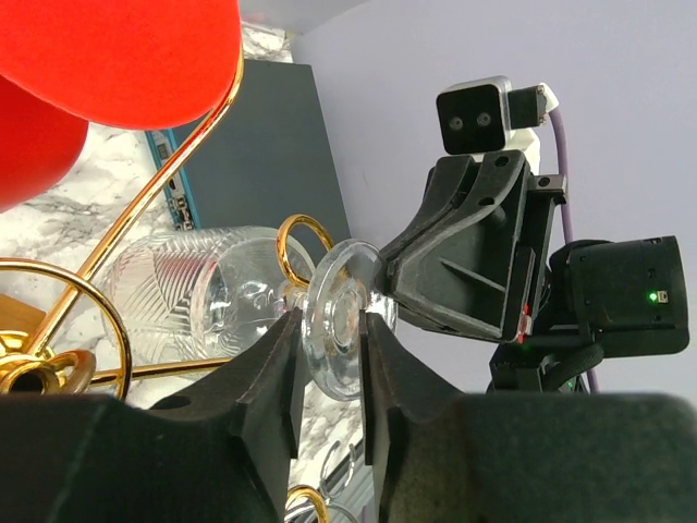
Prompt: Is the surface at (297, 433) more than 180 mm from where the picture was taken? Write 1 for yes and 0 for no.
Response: 0

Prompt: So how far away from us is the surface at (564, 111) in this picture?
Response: In this image, the depth of the surface at (564, 111) is roughly 543 mm.

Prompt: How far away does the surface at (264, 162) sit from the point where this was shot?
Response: The photo places the surface at (264, 162) at a depth of 557 mm.

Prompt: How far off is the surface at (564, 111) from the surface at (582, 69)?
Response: The straight-line distance between the surface at (582, 69) and the surface at (564, 111) is 51 mm.

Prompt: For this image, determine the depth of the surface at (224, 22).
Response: The camera is separated from the surface at (224, 22) by 119 mm.

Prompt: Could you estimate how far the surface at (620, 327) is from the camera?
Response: The range from the camera to the surface at (620, 327) is 263 mm.

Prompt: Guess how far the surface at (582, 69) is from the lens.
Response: The distance between the lens and the surface at (582, 69) is 522 mm.

